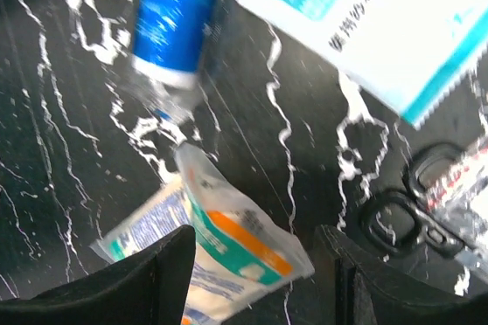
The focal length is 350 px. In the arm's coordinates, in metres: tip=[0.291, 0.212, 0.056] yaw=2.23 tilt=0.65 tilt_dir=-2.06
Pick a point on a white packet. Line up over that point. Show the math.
White packet: at (405, 37)
Spot straight below the gripper: (278, 202)
Gap right in the image ~ 0.056 m
Gap up in the image ~ 0.082 m
Image right, in the arm's axes = (cos(yaw), sin(yaw)) = (cos(2.23), sin(2.23)) = (-0.612, 0.790)
Image up, in the arm's axes = (-sin(yaw), cos(yaw)) = (-0.790, -0.612)
Move = gap right * image right + gap up * image up = 0.056 * (-0.612, 0.790) + 0.082 * (-0.790, -0.612) = (-0.099, -0.006) m
Goal = tip + move = (0.291, 0.212) + (-0.099, -0.006) = (0.192, 0.206) m
Distance to move = sqrt((-0.099)**2 + (-0.006)**2) = 0.099 m
Already lined up (within 0.02 m)? 0.099 >= 0.02, so no
